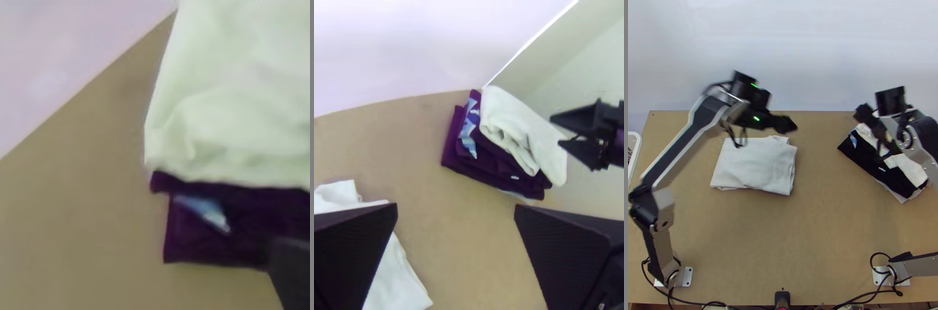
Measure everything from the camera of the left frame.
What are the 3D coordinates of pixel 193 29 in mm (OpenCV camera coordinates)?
(24, -76, 267)

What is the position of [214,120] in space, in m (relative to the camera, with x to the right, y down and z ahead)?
(0.033, -0.019, 0.246)

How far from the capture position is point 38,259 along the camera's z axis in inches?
16.28

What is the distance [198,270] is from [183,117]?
15.8 cm

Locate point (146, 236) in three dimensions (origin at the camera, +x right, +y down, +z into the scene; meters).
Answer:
(-0.007, 0.071, 0.387)

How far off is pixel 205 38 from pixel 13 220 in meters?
0.28

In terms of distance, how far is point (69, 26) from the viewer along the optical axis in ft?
1.81

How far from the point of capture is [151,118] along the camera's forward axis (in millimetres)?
265

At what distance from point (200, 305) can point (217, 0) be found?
0.760ft

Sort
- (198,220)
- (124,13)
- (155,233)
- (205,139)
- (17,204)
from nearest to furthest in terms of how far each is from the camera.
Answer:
(205,139)
(198,220)
(155,233)
(17,204)
(124,13)

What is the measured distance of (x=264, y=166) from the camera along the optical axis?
24.2 centimetres

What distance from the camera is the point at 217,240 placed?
312mm

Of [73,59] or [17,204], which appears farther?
[73,59]

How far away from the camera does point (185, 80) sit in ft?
0.85

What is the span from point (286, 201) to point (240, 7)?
0.385 feet

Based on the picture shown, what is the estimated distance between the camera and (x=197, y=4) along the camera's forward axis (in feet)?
0.89

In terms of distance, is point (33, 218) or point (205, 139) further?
point (33, 218)

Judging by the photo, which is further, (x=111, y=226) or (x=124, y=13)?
(x=124, y=13)

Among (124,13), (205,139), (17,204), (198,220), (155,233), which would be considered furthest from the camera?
(124,13)

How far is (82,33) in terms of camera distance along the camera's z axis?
571 millimetres

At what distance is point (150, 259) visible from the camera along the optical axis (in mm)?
378

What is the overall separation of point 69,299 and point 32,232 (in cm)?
8.1
